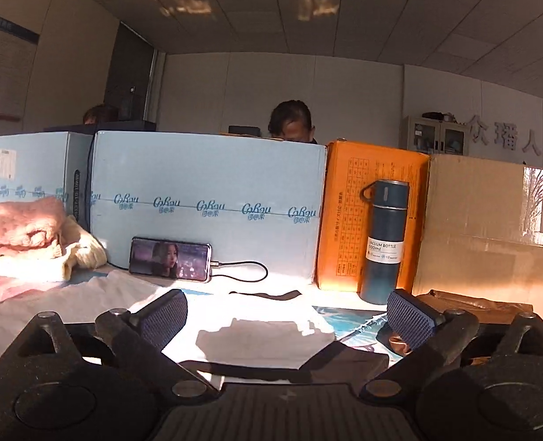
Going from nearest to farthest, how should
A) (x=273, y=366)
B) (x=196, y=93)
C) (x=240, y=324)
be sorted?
(x=273, y=366), (x=240, y=324), (x=196, y=93)

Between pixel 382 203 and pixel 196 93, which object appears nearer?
pixel 382 203

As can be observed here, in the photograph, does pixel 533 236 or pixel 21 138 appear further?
pixel 21 138

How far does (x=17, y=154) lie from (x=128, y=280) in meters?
0.49

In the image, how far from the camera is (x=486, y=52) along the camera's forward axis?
9.447ft

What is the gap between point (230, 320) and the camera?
0.44m

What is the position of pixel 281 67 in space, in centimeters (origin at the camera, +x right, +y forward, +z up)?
(12.9, 420.5, 210.7)

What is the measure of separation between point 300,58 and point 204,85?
1.41 m

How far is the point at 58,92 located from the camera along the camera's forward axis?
2.52 meters

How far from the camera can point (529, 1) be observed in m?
1.65

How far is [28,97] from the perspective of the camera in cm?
214.8

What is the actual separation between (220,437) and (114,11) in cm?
410.2

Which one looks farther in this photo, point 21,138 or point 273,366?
point 21,138

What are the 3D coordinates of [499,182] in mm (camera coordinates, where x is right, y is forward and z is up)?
(420, 503, 68)

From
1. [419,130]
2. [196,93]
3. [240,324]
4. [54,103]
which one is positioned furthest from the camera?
[196,93]

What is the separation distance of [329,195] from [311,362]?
1.211 ft

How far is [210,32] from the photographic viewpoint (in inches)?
140.80

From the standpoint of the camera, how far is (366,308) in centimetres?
55.7

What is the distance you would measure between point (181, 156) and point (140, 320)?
57.2cm

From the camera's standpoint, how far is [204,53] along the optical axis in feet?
14.08

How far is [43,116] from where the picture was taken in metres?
2.39

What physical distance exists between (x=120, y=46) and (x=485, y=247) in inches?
165.14

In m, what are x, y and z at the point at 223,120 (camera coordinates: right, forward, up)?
(-0.670, 4.363, 1.359)
